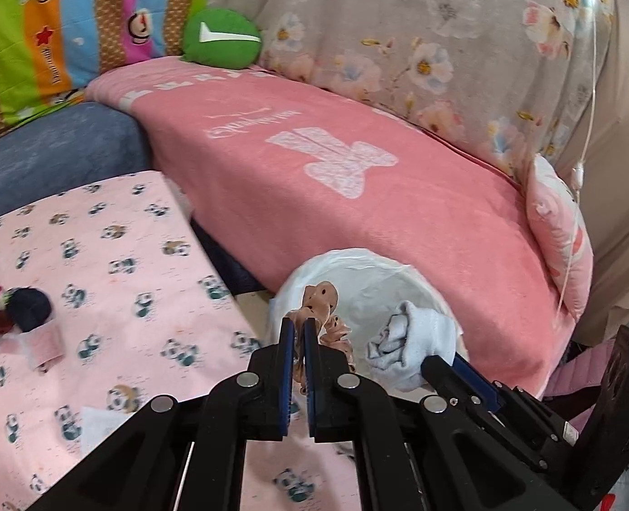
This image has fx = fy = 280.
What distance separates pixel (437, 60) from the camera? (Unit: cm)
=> 68.4cm
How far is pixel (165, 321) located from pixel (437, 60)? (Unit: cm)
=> 99.6cm
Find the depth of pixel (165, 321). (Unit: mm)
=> 259mm
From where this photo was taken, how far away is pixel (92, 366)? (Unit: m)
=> 0.194m
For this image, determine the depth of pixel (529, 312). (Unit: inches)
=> 15.1in
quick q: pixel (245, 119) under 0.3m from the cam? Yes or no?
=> no
